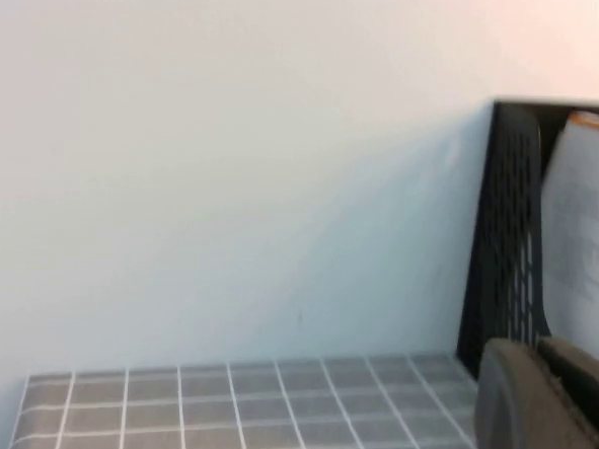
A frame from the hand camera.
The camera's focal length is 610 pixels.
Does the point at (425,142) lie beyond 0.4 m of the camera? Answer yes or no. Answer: yes
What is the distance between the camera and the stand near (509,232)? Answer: The depth is 0.590 m.
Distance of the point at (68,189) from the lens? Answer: Its depth is about 0.560 m.
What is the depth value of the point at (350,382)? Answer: Looks like 0.666 m.
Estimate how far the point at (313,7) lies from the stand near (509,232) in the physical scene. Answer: Close to 0.277 m.
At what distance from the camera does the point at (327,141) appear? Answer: Estimated at 0.594 m.
